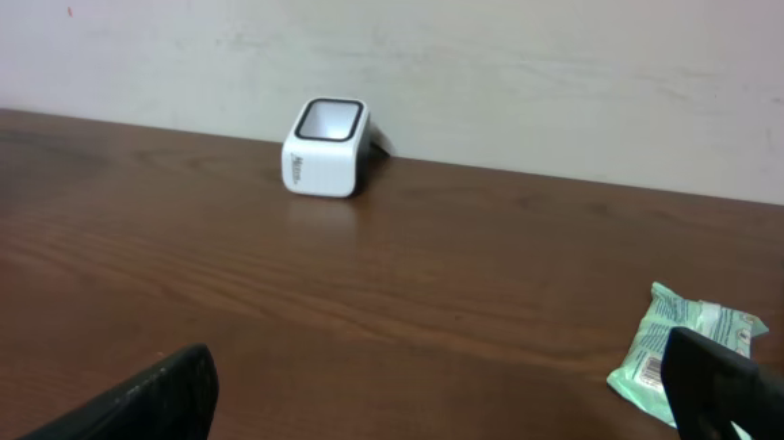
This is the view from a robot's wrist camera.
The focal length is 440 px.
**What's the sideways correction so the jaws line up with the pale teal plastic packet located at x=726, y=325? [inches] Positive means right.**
7.9

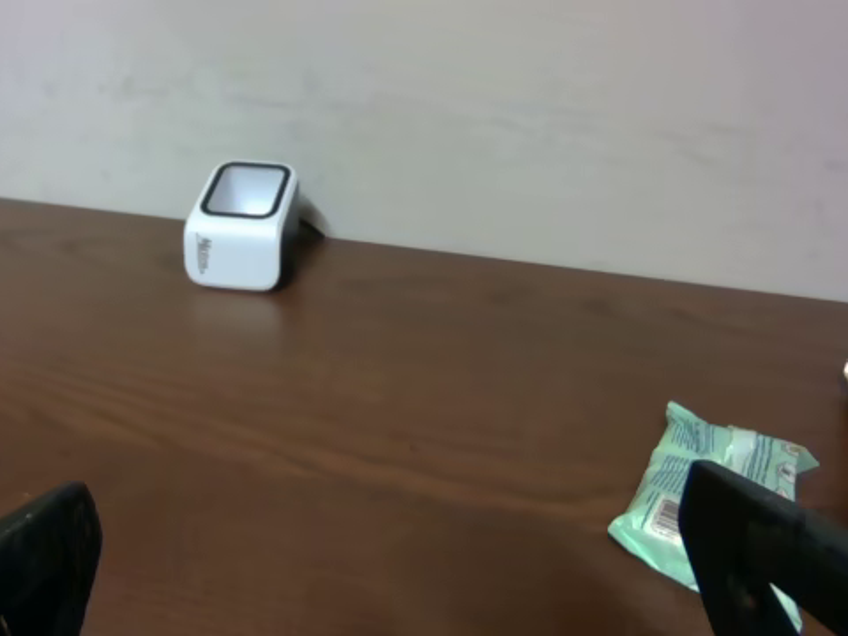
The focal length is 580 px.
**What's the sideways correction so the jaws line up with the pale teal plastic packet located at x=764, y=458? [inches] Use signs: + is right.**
7.9

